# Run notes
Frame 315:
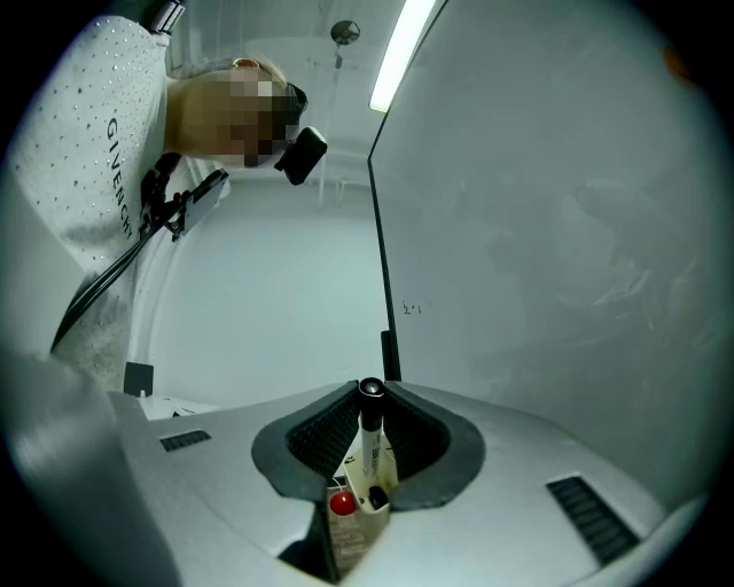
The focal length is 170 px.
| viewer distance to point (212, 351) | 122 centimetres. |
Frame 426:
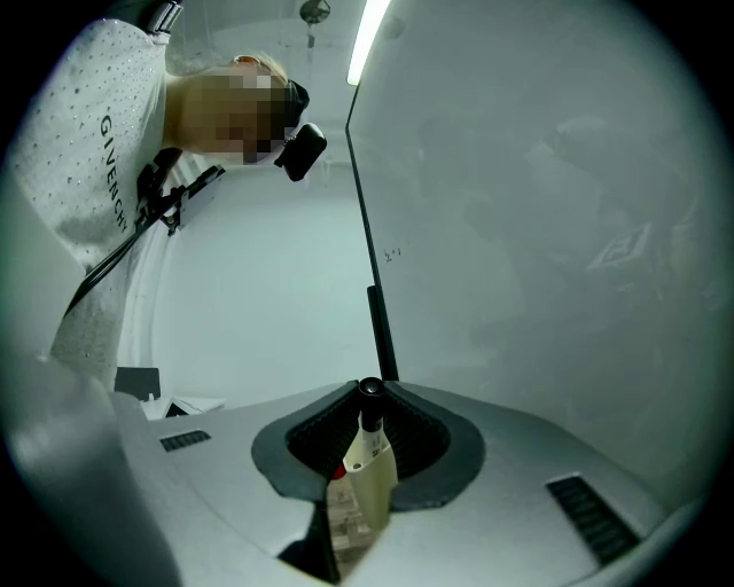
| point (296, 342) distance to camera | 145 centimetres. |
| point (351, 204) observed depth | 200 centimetres. |
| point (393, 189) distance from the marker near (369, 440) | 29 centimetres. |
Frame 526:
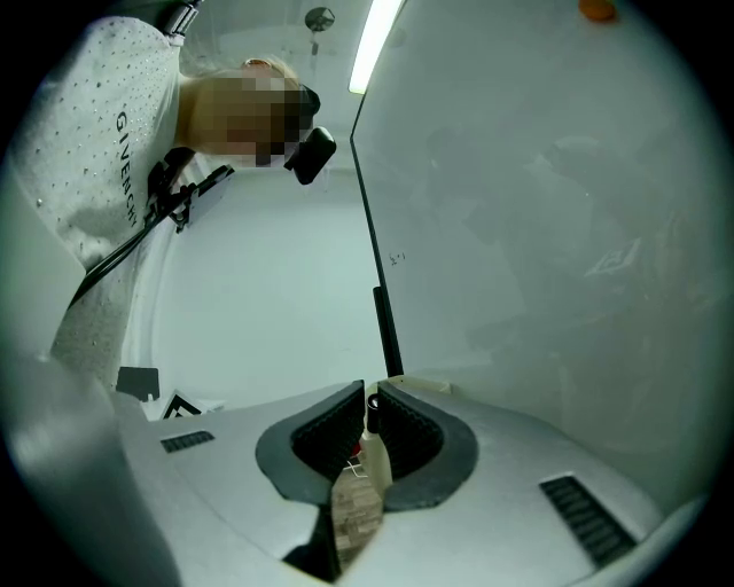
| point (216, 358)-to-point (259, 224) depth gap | 48 centimetres. |
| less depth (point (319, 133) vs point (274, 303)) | Point (319, 133). |
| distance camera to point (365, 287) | 178 centimetres. |
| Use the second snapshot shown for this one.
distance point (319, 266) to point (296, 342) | 76 centimetres. |
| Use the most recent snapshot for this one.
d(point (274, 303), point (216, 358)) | 77 centimetres. |
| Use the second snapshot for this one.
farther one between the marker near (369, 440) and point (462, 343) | Point (462, 343). |
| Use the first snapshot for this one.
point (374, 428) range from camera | 10 centimetres. |
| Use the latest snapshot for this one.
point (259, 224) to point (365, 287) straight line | 140 centimetres. |
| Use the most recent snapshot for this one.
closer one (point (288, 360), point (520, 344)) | Point (520, 344). |
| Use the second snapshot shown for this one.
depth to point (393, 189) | 23 centimetres. |
